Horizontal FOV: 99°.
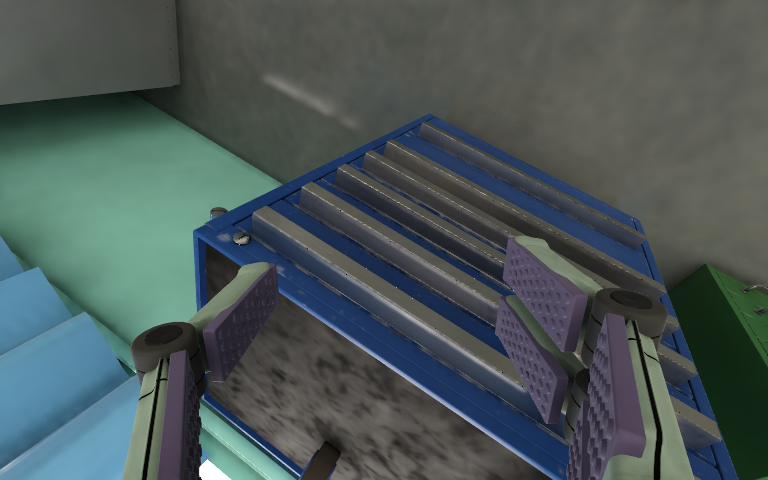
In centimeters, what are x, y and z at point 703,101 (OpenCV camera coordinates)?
(81.9, -35.5, 85.1)

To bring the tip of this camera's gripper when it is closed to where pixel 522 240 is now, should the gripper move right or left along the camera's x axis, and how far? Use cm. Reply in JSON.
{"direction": "right", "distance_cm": 4.9}

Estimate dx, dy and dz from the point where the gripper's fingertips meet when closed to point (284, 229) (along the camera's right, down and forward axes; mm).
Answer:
(-120, -35, 264)

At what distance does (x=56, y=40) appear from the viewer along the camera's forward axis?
116.3 centimetres

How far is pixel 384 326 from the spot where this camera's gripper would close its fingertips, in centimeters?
26.0

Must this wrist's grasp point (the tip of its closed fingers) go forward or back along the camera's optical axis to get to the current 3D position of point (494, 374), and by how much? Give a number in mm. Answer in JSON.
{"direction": "forward", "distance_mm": 215}

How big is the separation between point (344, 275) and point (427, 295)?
0.123 m

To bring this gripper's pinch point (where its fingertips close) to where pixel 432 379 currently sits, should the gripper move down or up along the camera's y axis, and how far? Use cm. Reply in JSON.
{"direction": "down", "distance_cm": 12.3}

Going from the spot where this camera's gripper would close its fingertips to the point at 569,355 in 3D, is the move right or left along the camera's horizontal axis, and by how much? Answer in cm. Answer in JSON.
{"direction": "right", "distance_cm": 5.6}

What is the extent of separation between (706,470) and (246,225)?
607 millimetres

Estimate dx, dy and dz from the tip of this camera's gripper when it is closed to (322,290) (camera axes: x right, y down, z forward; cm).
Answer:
(-7.4, 3.7, 25.8)

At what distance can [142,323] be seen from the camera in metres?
0.941

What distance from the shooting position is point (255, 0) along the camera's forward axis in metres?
1.264

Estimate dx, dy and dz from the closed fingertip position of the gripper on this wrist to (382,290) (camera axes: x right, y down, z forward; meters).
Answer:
(-0.004, 0.034, 0.241)

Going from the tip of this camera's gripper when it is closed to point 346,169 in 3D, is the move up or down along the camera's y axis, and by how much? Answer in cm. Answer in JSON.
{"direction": "up", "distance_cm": 13.8}

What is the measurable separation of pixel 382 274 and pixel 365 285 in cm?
7.2

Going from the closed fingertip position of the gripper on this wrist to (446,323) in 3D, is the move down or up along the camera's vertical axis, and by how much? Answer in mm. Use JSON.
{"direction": "down", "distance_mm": 69}

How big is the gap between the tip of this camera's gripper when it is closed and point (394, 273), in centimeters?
32.0

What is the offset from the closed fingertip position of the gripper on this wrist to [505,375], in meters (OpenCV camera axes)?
(0.122, 0.116, 0.210)

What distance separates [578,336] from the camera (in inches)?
3.52
